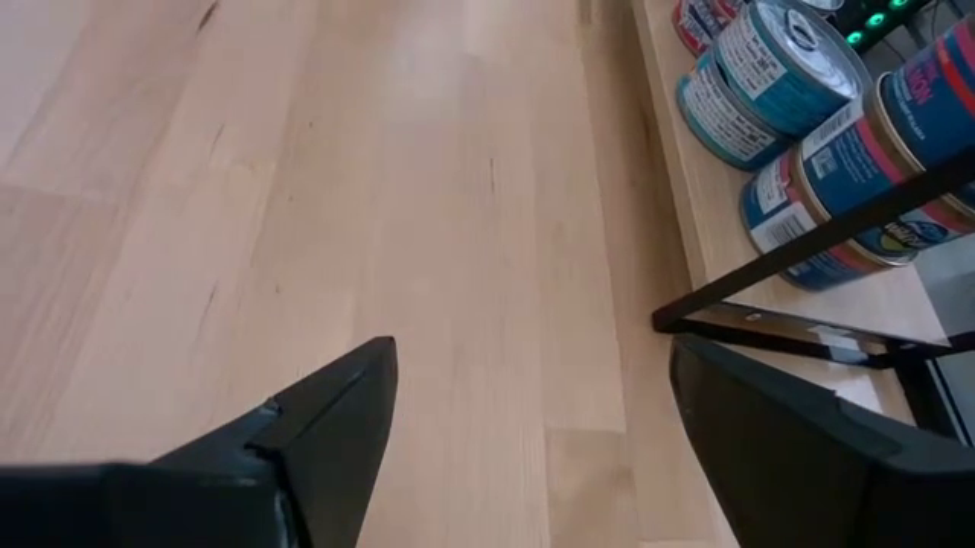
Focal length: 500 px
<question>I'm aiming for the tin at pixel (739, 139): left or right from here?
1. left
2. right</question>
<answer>2</answer>
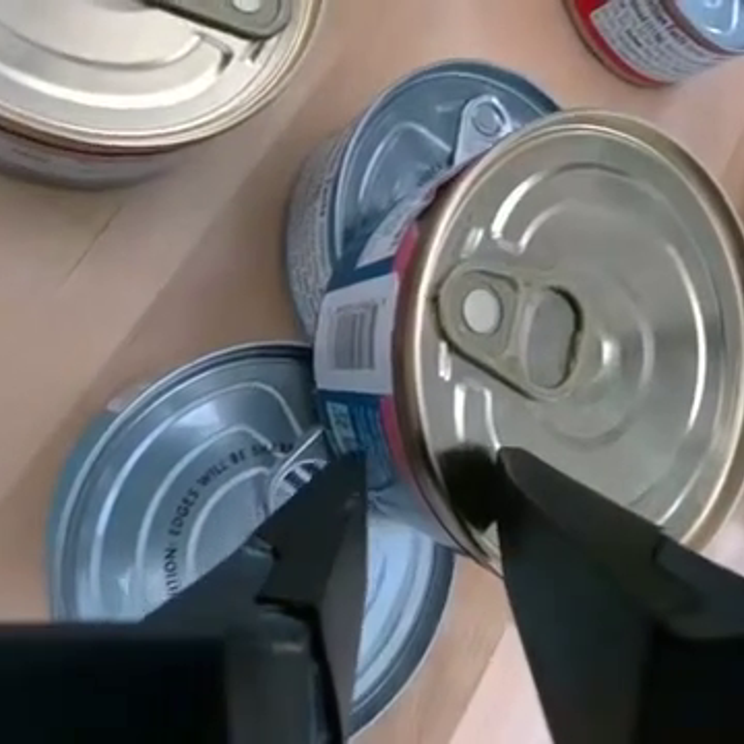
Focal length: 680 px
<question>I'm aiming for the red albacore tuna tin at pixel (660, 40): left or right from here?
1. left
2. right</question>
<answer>2</answer>
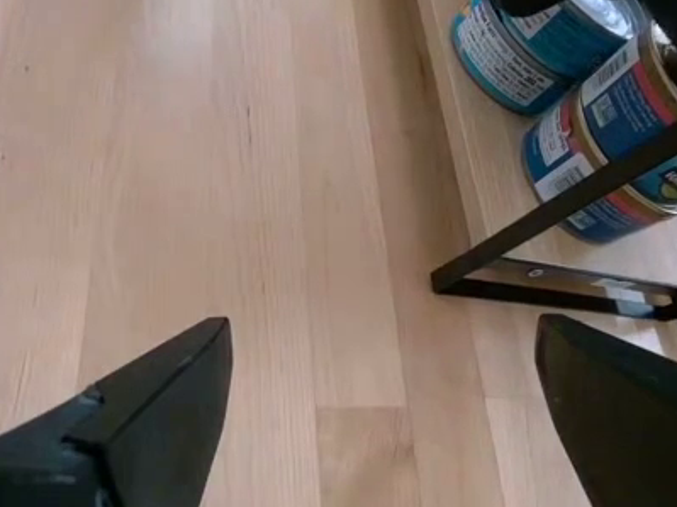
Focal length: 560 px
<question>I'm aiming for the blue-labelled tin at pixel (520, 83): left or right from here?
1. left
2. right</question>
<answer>2</answer>
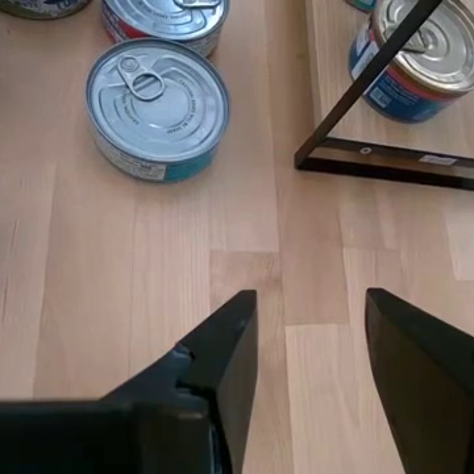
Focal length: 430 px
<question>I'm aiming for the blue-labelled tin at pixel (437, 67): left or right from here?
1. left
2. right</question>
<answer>2</answer>
